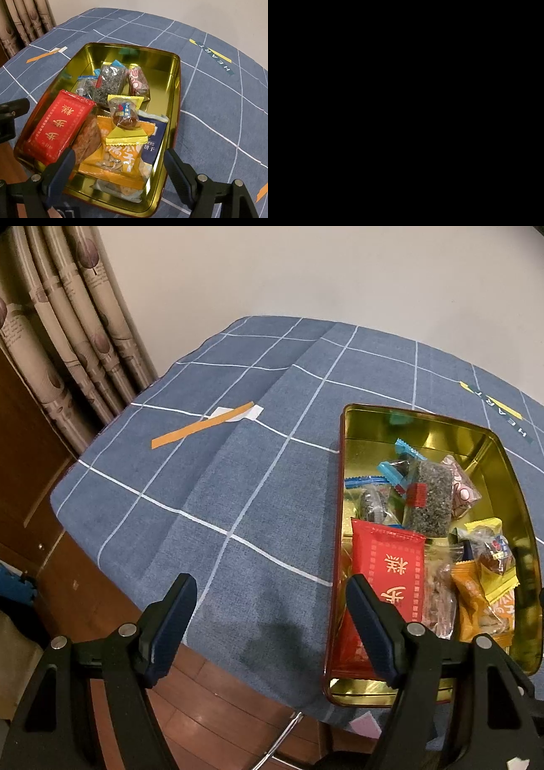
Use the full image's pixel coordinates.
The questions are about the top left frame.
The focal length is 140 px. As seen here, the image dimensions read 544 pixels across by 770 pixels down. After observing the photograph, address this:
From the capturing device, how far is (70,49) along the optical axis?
0.295 meters

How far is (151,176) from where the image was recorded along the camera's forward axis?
15.3cm

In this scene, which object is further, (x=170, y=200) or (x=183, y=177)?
(x=170, y=200)

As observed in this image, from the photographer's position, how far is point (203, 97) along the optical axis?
8.98 inches

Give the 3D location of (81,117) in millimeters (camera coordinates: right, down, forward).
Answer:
(-65, 11, 166)

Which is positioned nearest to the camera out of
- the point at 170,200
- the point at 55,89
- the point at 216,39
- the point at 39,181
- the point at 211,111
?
the point at 39,181

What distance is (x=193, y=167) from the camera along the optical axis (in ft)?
0.533

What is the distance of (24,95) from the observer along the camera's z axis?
8.40 inches

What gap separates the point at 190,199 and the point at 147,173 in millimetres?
86

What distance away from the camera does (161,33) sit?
1.165 ft

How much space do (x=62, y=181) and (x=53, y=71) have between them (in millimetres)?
257

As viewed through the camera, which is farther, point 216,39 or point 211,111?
point 216,39

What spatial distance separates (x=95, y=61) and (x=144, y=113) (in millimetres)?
160

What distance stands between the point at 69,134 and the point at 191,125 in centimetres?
17.1

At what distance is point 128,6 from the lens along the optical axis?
467mm

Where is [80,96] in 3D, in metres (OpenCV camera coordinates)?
(-0.075, -0.018, 0.186)

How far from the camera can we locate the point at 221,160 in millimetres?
166
